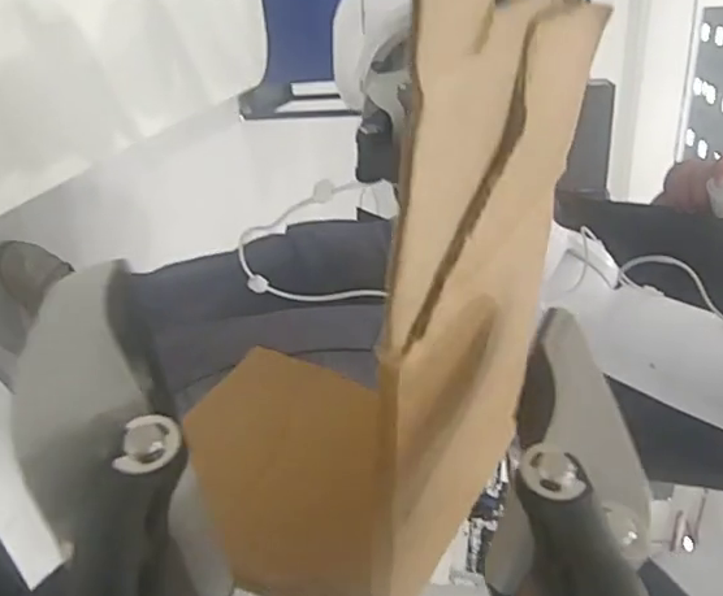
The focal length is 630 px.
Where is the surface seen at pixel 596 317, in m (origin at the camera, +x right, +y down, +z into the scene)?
(0.227, 0.019, 0.599)

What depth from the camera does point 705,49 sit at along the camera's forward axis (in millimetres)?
6382

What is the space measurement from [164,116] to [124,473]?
0.44m

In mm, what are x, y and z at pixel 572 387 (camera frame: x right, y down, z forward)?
(37, 16, 107)

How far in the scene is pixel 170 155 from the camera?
5.672 ft

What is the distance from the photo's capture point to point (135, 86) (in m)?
0.43

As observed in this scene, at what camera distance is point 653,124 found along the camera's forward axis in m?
6.44

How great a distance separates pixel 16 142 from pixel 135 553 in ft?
1.05

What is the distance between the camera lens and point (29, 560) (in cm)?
70.4

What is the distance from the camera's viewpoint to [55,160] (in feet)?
1.17

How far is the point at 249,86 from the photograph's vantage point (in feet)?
2.04

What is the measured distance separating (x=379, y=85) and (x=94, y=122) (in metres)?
0.21

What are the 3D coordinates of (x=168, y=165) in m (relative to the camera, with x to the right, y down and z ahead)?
(-0.526, -0.362, 1.716)

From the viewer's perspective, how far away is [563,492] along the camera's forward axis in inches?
3.39

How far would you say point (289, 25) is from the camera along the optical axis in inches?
26.83

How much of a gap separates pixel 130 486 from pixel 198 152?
1.90 meters
